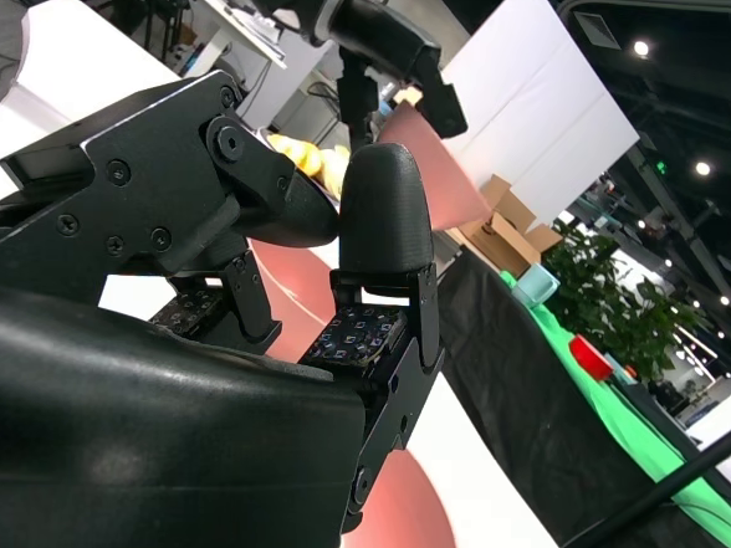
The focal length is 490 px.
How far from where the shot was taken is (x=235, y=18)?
2115 millimetres

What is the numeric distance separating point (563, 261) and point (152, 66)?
394.0 centimetres

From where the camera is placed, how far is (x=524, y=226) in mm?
2507

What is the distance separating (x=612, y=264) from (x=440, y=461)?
13.569 feet

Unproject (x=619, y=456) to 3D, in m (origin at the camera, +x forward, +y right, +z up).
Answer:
(0.763, 0.406, -0.292)

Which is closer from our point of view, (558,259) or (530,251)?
(530,251)

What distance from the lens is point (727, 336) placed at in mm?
4842

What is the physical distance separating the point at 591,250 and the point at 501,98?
2287mm

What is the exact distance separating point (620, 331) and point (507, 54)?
8.225 ft

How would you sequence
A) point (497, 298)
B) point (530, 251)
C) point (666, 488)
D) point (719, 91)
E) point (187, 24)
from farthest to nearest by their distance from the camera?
point (719, 91)
point (187, 24)
point (530, 251)
point (497, 298)
point (666, 488)

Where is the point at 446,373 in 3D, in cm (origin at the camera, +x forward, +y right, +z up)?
(109.8, 18.4, -22.4)

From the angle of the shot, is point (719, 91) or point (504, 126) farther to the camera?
point (719, 91)

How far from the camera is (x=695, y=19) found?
3.45 metres

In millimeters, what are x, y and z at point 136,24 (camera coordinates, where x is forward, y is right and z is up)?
(3389, -1570, 1712)

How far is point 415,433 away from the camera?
460 mm

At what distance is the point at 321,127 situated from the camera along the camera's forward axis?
2392 millimetres

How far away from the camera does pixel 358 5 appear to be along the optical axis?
36.2cm

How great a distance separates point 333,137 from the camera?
7.492ft

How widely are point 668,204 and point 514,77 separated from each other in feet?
11.03

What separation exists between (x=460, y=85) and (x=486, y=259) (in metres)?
0.83

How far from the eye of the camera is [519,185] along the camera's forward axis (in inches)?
101.77

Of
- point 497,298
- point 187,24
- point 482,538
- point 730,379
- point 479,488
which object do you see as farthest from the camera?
point 730,379
